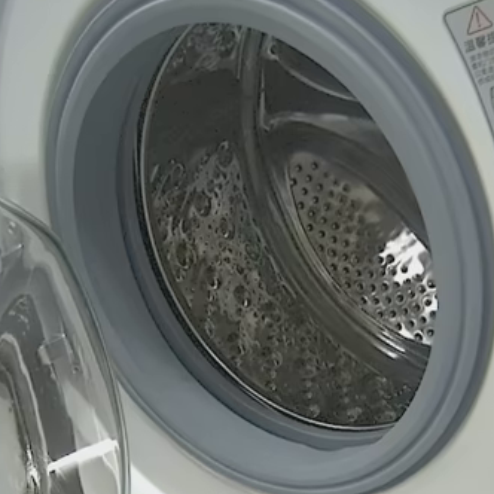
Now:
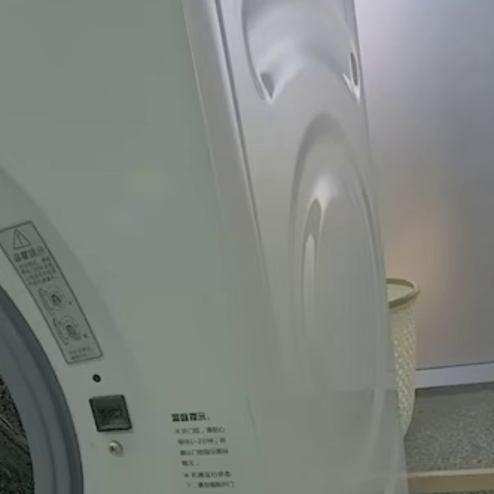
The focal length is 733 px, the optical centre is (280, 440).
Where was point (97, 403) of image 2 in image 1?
out of view
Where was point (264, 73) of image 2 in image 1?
out of view
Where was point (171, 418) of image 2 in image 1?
out of view
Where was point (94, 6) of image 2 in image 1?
out of view
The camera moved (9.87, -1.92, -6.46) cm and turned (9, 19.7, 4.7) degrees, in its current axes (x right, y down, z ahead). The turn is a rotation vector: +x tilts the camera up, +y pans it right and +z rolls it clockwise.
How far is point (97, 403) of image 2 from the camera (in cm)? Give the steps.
In image 1: out of view, so can't triangulate
Estimated depth ≈ 43.3 cm
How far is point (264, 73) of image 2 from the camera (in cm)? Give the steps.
In image 1: out of view, so can't triangulate
Estimated depth ≈ 40.5 cm
